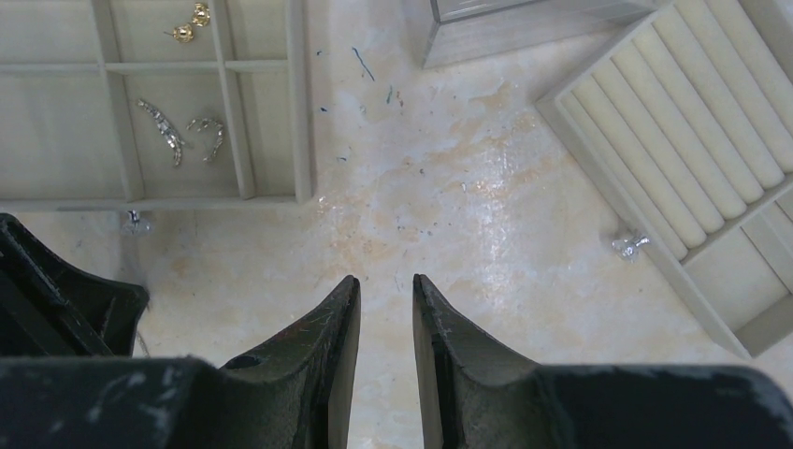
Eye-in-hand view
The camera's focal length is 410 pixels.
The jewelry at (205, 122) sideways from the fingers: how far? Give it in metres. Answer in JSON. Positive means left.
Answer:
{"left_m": 0.121}
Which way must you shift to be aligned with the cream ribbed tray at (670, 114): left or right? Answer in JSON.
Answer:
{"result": "right"}
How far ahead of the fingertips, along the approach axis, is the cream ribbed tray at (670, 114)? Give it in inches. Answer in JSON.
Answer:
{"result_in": 5.3}
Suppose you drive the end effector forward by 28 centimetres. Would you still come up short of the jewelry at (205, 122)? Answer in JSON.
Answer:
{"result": false}
